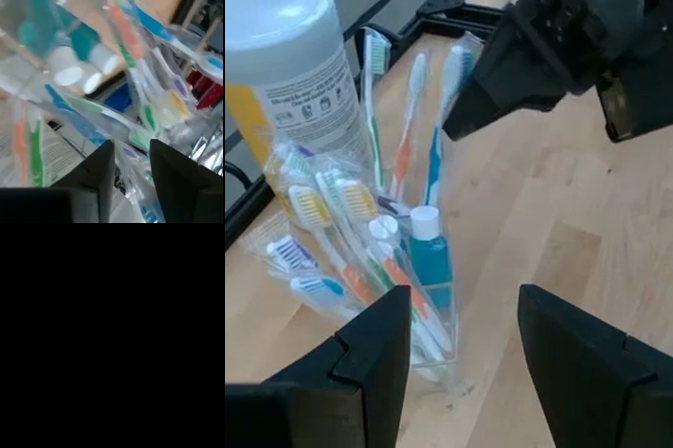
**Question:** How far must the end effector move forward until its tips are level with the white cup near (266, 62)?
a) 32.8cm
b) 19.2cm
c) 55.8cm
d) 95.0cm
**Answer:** b)

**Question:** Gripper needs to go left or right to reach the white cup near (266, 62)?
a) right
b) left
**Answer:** b)

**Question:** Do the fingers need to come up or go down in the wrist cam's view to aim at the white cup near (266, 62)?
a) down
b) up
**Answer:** b)

